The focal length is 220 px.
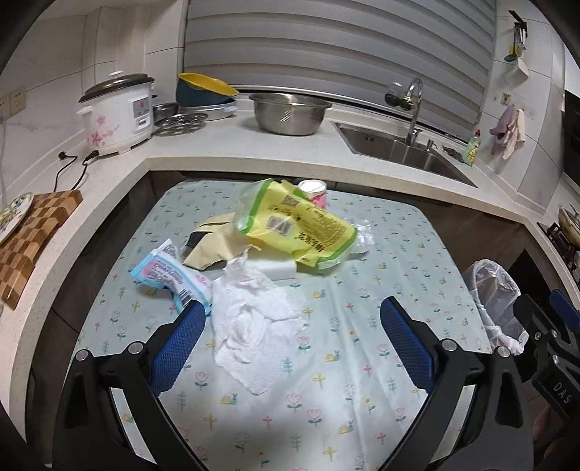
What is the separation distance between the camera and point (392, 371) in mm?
228

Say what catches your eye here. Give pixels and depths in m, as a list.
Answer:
- paper towel (254, 326): 0.264 m

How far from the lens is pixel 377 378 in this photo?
0.730 feet

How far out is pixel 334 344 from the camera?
259mm

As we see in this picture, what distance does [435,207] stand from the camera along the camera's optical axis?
589mm

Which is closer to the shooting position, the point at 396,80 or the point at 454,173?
the point at 454,173

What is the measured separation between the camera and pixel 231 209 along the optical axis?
1.488 feet

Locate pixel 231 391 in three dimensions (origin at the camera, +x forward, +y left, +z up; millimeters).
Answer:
(200, 68, -177)

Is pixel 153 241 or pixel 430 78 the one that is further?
pixel 430 78

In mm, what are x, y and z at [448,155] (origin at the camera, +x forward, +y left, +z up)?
(930, -856, 434)

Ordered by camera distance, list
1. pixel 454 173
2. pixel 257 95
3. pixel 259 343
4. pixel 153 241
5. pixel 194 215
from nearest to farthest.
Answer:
1. pixel 259 343
2. pixel 153 241
3. pixel 194 215
4. pixel 257 95
5. pixel 454 173

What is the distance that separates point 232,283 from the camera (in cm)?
27.1

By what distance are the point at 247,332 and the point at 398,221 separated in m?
0.414

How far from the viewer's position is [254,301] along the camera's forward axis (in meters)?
0.272

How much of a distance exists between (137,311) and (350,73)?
1.152 metres

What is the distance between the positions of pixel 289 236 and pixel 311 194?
0.109 metres

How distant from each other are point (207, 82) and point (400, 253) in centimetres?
99.7

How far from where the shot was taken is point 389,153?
95.3 cm
